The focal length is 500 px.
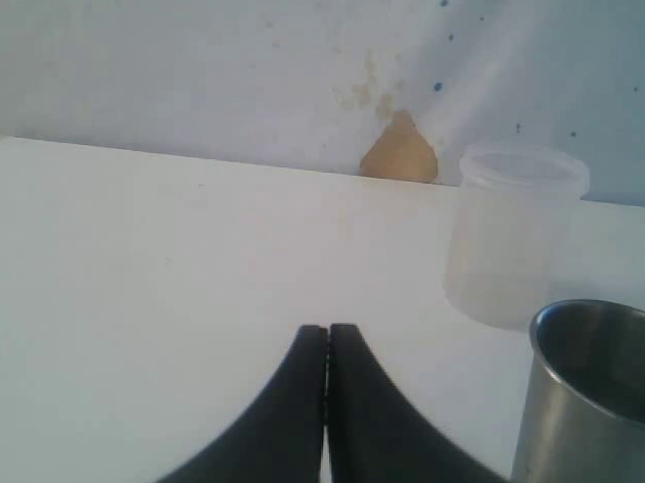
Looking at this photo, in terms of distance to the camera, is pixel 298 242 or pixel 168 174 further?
pixel 168 174

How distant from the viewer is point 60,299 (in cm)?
44.5

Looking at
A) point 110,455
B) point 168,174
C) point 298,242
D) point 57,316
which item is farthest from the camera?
point 168,174

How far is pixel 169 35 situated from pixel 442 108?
0.383 meters

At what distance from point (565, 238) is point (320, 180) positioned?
32.2 centimetres

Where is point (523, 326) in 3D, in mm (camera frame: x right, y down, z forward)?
(176, 74, 449)

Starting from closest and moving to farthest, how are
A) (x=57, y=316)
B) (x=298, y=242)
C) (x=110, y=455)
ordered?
(x=110, y=455)
(x=57, y=316)
(x=298, y=242)

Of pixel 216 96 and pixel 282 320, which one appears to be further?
pixel 216 96

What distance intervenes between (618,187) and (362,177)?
34.6cm

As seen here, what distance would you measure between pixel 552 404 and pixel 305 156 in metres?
0.557

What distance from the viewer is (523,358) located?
0.414 metres

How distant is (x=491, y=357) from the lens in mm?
413

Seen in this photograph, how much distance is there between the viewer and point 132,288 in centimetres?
46.4

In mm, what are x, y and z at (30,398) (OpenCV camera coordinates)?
(-199, 107, 351)

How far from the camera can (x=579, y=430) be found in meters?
0.219

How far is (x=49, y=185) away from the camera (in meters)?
0.640

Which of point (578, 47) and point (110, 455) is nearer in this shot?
point (110, 455)

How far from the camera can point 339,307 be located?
45.7cm

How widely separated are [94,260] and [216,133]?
1.002ft

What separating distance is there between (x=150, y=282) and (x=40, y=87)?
1.501ft

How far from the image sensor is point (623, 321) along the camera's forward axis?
0.879ft

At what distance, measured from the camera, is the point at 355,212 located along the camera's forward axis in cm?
62.6

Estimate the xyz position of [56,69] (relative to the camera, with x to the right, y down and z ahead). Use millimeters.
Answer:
(-386, -250, 725)
